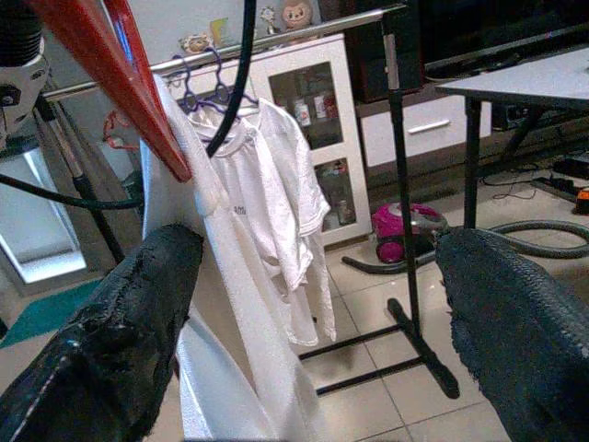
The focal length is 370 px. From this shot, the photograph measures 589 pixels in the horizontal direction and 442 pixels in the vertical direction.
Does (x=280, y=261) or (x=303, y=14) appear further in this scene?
(x=303, y=14)

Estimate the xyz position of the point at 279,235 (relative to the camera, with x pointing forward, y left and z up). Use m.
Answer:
(0.725, 0.026, -0.031)

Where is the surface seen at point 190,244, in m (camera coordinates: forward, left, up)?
(0.096, 0.026, -0.007)

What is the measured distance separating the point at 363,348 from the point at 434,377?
0.211 metres

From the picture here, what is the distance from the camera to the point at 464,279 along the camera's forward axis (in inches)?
3.40

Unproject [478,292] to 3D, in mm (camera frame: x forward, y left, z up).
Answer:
(80, -40, -16)

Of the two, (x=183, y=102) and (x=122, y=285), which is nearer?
(x=122, y=285)

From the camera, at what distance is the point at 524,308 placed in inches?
2.61

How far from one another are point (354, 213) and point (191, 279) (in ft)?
4.869

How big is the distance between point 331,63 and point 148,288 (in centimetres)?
137.3

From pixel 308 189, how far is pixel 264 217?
0.109 metres

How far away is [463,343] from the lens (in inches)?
3.52

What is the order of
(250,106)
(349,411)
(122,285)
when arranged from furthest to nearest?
1. (349,411)
2. (250,106)
3. (122,285)

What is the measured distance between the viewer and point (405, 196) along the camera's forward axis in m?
0.916

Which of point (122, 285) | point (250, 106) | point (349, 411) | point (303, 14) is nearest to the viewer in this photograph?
point (122, 285)

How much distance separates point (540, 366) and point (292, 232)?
0.662m

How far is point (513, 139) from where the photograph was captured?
90.7 centimetres

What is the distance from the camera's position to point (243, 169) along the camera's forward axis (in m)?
0.725

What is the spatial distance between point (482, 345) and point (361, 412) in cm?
96.8

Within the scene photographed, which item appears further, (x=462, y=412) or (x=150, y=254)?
(x=462, y=412)

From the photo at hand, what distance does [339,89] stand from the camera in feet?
4.424

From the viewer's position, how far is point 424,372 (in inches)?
38.68

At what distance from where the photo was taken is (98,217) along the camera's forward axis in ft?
2.554
